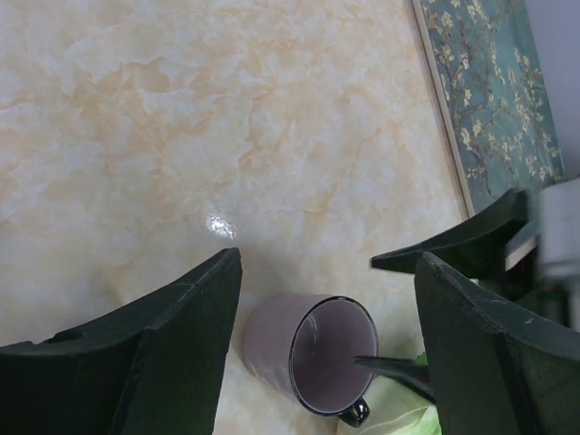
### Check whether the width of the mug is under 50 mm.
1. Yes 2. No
2.

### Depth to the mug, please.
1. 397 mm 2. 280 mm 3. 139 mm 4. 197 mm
1.

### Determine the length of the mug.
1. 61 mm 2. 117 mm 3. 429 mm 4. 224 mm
2.

